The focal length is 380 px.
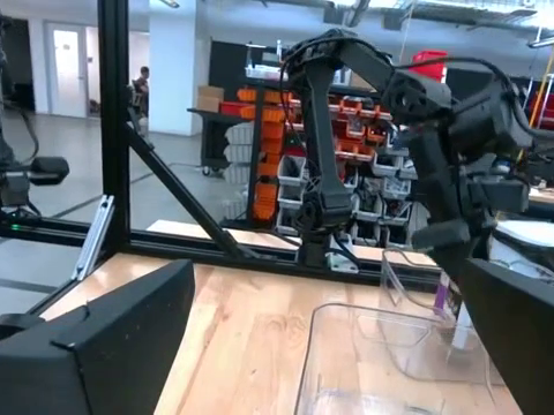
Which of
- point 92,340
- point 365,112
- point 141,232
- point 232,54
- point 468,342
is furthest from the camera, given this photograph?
point 232,54

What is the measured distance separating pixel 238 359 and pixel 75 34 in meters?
5.565

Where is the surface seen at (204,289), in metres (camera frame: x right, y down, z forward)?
(-0.116, 0.134, 0.603)

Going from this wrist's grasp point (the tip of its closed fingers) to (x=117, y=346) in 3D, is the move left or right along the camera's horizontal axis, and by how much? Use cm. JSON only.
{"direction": "left", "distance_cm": 4.5}

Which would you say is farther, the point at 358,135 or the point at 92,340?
the point at 358,135

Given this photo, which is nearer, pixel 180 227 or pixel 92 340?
pixel 92 340

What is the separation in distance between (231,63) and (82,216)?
6.916 feet

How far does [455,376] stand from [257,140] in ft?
7.784

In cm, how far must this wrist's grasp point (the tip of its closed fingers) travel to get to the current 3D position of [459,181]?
38.3

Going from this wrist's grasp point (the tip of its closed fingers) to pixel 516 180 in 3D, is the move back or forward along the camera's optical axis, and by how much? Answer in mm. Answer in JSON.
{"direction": "forward", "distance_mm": 302}

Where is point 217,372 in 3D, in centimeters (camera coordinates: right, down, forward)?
(-6.8, 19.2, 43.0)

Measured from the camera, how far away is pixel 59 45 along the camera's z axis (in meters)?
4.829

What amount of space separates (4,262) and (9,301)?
0.487 meters

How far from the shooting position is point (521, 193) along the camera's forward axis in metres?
0.401

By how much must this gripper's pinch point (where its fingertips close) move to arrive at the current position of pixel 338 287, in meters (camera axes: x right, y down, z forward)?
(0.095, 0.122, 0.539)

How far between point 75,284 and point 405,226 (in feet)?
6.594

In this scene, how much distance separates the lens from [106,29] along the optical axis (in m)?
0.580

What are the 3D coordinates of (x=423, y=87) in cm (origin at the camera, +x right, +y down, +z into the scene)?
(18.0, -14.8, 44.7)

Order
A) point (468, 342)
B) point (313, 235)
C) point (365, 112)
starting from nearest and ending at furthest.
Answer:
point (468, 342) < point (313, 235) < point (365, 112)

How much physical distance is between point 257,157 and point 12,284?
5.465 feet

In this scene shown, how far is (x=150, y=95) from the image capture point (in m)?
4.946

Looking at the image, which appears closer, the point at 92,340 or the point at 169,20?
the point at 92,340

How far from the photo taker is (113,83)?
23.61 inches

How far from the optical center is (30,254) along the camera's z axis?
2383 millimetres

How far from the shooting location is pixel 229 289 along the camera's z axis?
0.610 metres

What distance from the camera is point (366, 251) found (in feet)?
2.595

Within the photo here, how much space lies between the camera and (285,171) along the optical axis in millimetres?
2397
